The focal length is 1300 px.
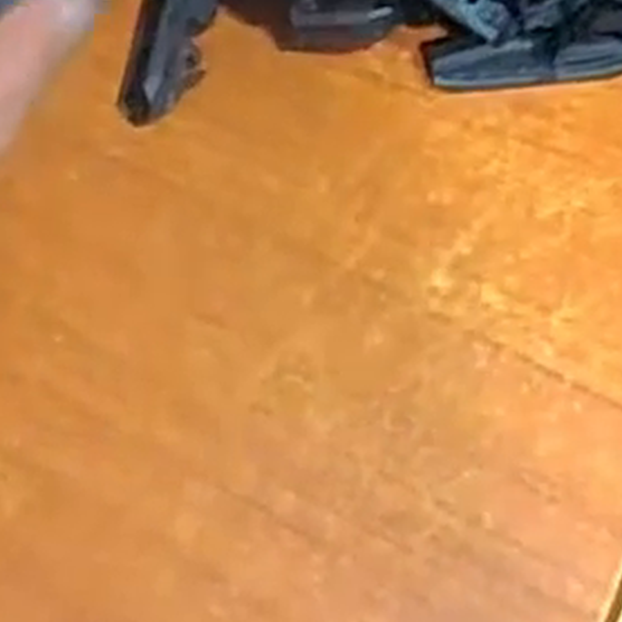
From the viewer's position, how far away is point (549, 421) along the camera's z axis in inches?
16.61

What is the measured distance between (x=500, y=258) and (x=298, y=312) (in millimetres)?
72

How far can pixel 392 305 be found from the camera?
1.412 feet

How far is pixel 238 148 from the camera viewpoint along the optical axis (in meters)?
0.444

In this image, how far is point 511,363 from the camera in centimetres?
42.8

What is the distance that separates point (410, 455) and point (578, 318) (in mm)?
75

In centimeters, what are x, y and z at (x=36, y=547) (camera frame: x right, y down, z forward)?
(-8.1, 7.0, 38.6)

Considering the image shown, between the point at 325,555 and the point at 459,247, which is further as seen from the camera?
the point at 459,247

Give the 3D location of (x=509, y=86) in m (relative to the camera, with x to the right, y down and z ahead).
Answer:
(0.071, -0.081, 0.471)

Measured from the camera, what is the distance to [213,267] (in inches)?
16.67

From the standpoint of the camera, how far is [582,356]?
1.417 feet

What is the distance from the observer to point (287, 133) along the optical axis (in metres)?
0.450

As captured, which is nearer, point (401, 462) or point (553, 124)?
point (401, 462)

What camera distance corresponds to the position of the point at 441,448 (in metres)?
0.414

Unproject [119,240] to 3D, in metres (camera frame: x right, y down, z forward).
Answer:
(-0.062, -0.023, 0.421)

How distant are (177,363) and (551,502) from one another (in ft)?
0.397

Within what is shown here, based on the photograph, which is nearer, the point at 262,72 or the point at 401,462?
the point at 401,462

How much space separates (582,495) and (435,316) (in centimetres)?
7.1

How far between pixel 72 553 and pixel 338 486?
8.2cm

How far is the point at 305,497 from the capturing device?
400 mm

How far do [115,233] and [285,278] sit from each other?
5.7 centimetres
